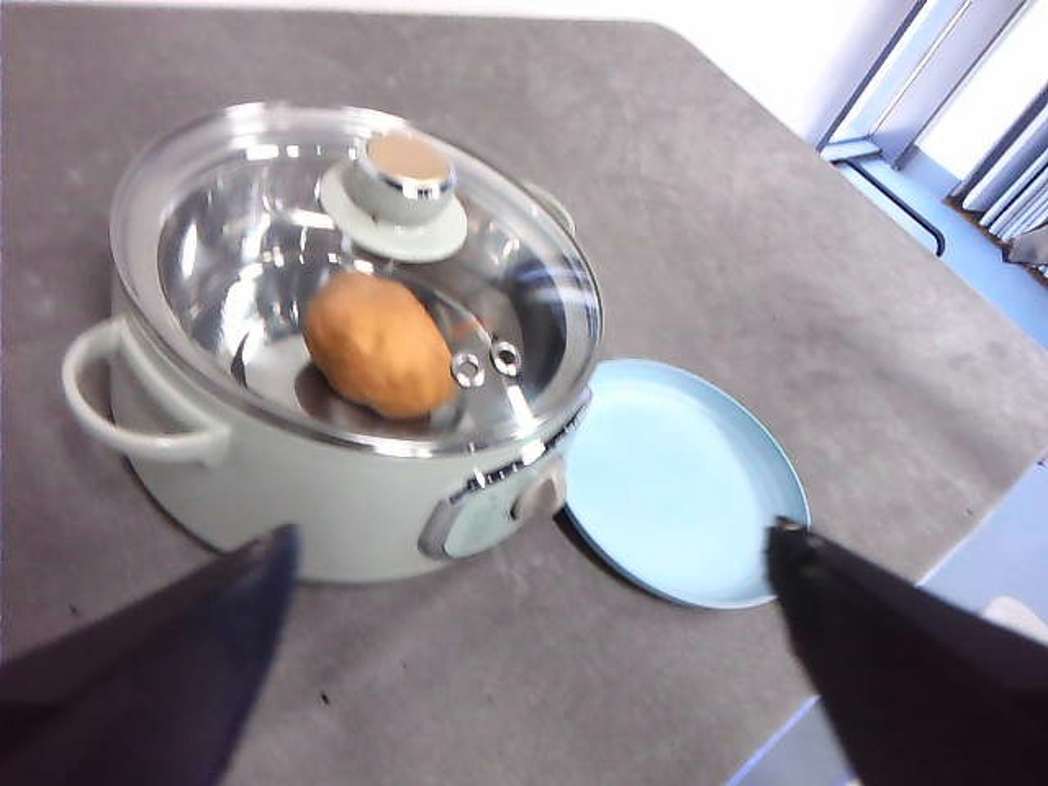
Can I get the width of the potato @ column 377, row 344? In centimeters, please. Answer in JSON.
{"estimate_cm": 6.5}
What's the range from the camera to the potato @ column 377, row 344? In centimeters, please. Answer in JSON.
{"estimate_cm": 38.8}
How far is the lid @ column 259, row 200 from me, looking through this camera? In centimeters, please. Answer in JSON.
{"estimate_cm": 41.8}
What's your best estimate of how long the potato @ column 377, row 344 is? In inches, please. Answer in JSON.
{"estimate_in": 3.6}
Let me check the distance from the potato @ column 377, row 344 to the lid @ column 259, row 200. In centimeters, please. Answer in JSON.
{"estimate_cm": 11.4}
